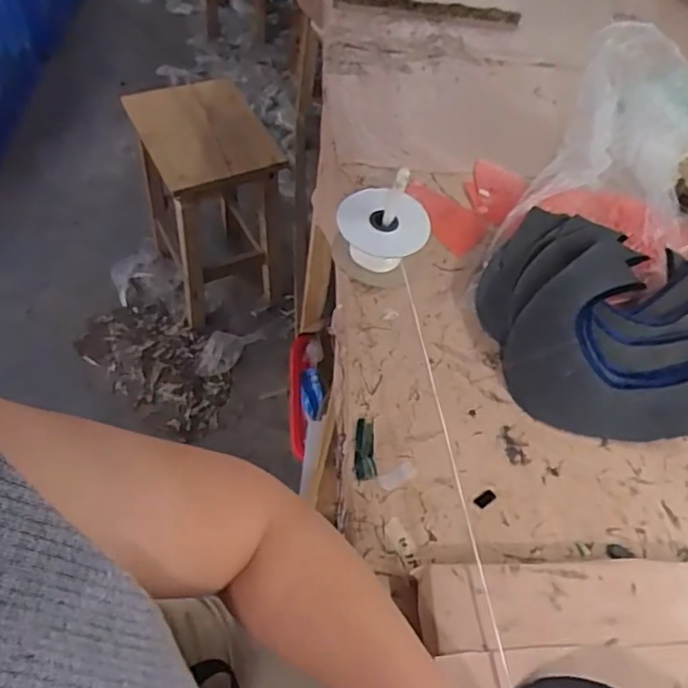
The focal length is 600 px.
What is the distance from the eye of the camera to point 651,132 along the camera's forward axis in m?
0.658

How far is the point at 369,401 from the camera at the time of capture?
536 mm

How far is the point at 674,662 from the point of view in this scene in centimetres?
41.7

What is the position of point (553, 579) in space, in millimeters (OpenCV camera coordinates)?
(153, 173, 443)

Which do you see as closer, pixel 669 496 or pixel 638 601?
pixel 638 601

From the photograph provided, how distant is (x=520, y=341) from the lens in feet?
1.843

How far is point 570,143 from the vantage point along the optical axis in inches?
28.15

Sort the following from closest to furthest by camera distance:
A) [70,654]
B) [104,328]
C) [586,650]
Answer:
[70,654]
[586,650]
[104,328]

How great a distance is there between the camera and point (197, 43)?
6.843ft

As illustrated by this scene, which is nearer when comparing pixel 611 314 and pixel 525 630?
pixel 525 630

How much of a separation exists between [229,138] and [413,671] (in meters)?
1.014

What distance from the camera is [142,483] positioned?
323mm

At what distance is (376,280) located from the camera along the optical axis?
61.7cm

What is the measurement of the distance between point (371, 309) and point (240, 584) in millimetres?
303

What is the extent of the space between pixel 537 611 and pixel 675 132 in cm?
51.8

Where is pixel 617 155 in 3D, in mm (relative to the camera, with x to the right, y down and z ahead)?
(310, -214, 685)

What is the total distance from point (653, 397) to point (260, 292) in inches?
40.92

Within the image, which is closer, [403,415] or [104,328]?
[403,415]

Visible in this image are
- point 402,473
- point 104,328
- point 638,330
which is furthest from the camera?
point 104,328

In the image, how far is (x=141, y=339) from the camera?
1.394 m

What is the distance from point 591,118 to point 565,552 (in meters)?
0.475

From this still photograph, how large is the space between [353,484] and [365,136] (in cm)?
42.8

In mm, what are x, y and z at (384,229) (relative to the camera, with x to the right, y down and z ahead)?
(40, -113, 593)
